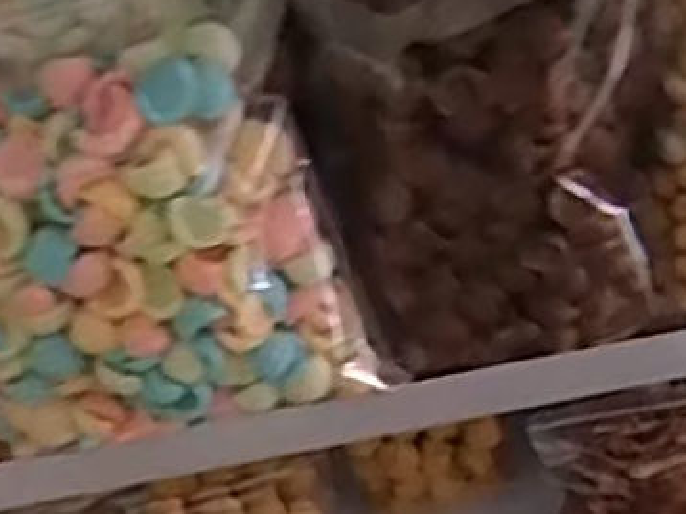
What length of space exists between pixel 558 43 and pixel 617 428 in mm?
318

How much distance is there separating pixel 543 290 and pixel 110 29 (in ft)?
0.491

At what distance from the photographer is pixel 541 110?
0.335 metres

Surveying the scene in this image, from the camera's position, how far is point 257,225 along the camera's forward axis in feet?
1.112

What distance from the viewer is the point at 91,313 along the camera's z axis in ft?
1.108

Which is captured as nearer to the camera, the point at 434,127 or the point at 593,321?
the point at 434,127

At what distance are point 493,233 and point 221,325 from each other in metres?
0.086

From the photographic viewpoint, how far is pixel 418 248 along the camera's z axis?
0.364 metres

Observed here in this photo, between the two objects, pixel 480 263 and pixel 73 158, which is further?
pixel 480 263

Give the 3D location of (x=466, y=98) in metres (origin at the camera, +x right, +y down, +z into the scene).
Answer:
(0.034, -0.043, 0.335)

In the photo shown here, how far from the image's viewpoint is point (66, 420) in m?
0.367

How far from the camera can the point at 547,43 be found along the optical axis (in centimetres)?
33.2

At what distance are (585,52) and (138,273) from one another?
13.8cm

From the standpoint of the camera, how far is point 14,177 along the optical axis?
1.058 feet

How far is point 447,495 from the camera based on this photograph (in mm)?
668

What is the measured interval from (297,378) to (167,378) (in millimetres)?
41

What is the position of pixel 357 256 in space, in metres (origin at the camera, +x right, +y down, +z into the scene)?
(0.005, 0.000, 0.371)

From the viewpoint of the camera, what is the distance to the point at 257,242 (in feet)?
1.118

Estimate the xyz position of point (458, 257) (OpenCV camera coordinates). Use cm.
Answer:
(3.5, 0.0, 36.6)

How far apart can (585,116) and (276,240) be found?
3.73 inches

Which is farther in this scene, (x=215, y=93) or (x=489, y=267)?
(x=489, y=267)
